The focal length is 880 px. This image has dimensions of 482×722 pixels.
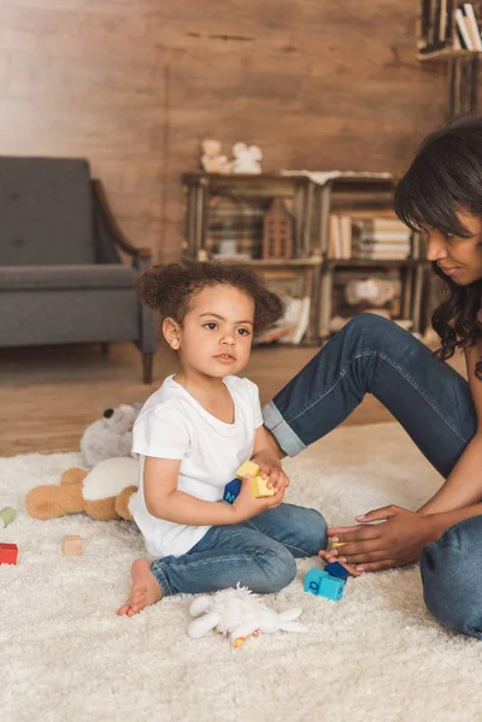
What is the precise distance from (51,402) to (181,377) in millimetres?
1640

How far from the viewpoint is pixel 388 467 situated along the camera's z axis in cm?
234

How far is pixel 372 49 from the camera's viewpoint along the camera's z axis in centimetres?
470

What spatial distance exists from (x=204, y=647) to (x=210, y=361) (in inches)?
19.0

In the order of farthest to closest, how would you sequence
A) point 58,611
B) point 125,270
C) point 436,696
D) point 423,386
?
point 125,270 > point 423,386 > point 58,611 > point 436,696

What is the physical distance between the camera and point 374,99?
4762 millimetres

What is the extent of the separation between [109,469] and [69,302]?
1.61 m

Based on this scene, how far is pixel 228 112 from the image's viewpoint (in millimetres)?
4465

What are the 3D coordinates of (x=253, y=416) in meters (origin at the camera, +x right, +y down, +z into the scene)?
(0.02, 0.11, 1.68)

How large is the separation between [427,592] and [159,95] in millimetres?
3465

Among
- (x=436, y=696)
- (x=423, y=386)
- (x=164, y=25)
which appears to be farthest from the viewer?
(x=164, y=25)

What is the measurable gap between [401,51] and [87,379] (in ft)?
8.56

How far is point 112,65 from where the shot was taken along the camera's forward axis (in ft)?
13.8

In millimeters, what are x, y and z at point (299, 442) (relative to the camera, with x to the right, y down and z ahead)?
(123, 171, 1847)

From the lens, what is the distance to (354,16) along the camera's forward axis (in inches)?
182

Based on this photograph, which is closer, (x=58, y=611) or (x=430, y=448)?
(x=58, y=611)

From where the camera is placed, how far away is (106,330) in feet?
11.4

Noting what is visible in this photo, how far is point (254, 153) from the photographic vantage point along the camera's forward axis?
14.5ft

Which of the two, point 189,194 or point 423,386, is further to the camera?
point 189,194

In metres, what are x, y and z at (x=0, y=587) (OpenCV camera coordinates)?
(-0.42, 0.40, 1.54)

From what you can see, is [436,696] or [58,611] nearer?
[436,696]

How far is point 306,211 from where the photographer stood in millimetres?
4449

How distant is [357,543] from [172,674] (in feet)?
1.59
